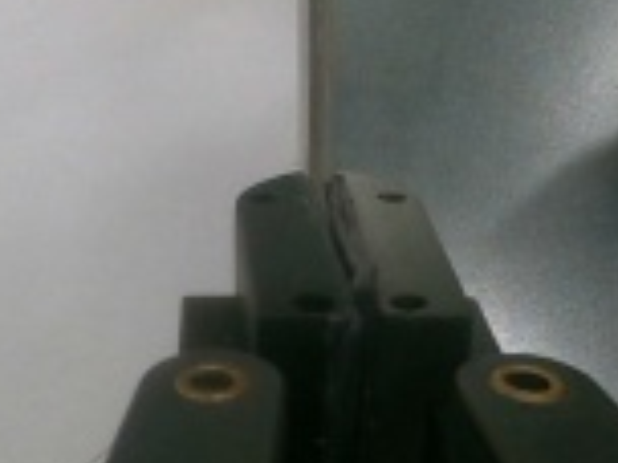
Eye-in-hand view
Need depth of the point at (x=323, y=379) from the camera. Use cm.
8.2 centimeters
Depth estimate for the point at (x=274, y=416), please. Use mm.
71 millimeters
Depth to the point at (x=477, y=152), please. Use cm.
12.1 centimeters
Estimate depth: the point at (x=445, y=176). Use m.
0.119 meters
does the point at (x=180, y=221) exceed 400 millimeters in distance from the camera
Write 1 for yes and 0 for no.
0
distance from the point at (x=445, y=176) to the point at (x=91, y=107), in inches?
7.5 inches
